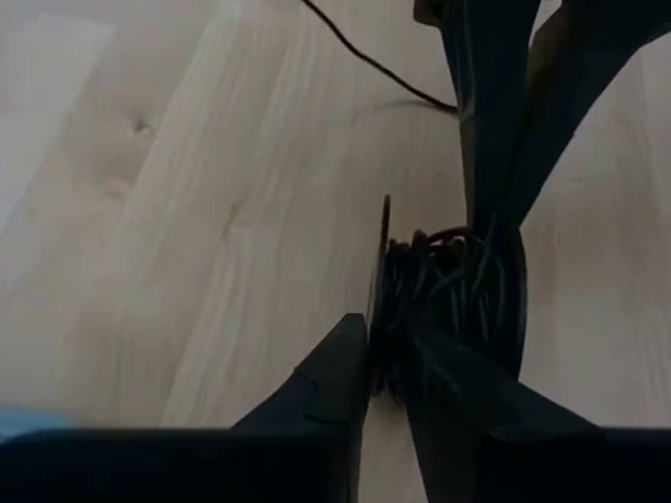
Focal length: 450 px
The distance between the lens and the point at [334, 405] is 2.5 in.
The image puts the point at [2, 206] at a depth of 7.3 in.
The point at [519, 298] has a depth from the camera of 4.9 in.
